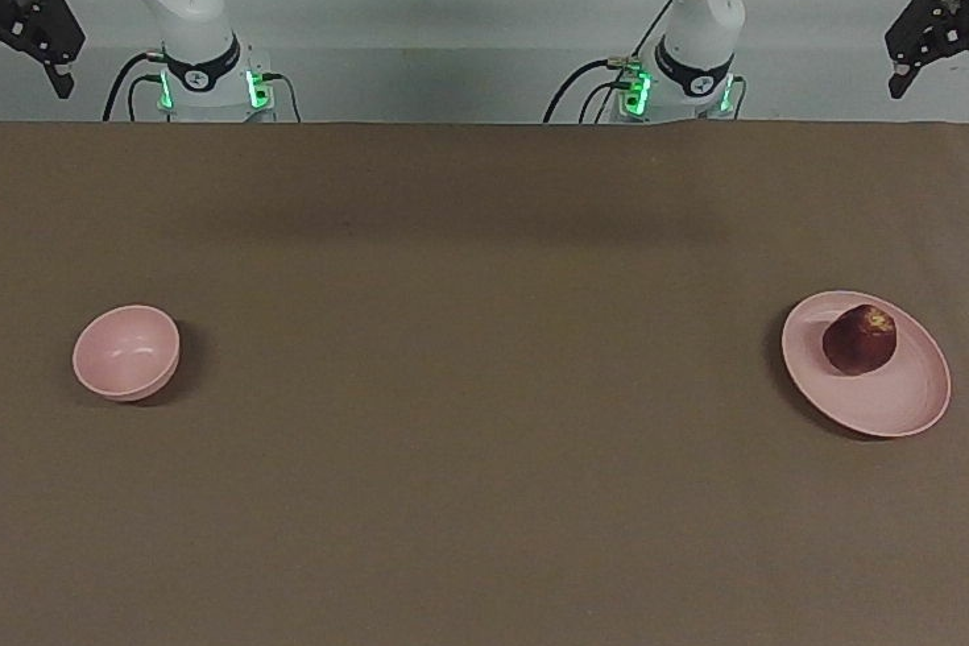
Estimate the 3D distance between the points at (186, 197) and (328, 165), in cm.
20.7
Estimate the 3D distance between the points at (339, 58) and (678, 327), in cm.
121.0
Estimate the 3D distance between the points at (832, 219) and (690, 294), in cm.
25.8
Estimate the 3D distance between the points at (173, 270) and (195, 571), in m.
0.400
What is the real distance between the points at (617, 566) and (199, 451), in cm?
47.8
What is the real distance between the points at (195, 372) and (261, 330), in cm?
9.5
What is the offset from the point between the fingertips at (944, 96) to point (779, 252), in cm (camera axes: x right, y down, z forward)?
0.7, 13.3, 36.3
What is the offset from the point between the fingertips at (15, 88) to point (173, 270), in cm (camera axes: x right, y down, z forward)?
2.3, 16.0, 36.2
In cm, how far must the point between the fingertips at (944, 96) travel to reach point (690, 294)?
39.7
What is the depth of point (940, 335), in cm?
102.1
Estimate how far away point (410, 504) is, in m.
0.890
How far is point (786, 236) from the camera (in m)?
1.111
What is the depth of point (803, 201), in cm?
114.7
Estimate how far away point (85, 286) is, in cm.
105.3
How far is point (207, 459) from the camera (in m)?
0.919
